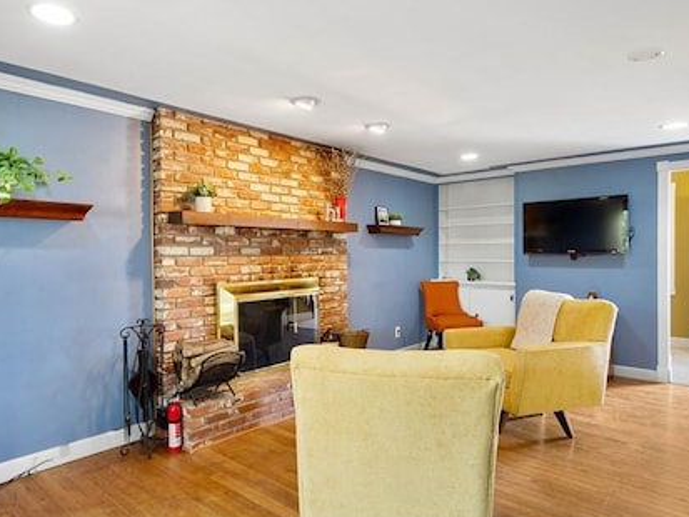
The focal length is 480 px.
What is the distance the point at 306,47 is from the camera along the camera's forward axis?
94.8 inches

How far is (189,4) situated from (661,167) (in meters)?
4.88

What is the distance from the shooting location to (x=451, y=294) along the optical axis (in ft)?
20.0

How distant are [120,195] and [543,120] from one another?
3.25 m

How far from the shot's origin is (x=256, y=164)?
3.94m

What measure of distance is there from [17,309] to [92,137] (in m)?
1.16

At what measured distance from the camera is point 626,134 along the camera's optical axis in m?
4.52

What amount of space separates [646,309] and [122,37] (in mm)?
5285

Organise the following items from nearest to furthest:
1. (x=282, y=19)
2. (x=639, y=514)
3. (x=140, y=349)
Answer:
(x=282, y=19) < (x=639, y=514) < (x=140, y=349)

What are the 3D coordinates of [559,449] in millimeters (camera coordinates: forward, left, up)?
(3337, -1362, -1230)

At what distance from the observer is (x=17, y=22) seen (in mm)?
1992

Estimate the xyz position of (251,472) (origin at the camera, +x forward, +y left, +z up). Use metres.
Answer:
(2.82, 0.56, -1.26)

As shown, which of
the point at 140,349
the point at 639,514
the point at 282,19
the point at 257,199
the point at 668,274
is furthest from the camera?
the point at 668,274

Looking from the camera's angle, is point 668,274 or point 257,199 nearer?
point 257,199

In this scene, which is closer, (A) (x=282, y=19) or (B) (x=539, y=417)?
(A) (x=282, y=19)

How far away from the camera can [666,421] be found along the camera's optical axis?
3.95m

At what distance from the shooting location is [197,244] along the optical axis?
3448 millimetres

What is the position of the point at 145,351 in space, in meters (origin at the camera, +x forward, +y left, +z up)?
(3.12, 1.34, -0.62)

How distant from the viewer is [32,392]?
264cm

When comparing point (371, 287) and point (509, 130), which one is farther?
point (371, 287)

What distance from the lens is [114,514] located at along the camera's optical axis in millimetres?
2292

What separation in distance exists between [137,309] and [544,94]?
3077 millimetres

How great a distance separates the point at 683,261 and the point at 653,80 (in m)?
4.42
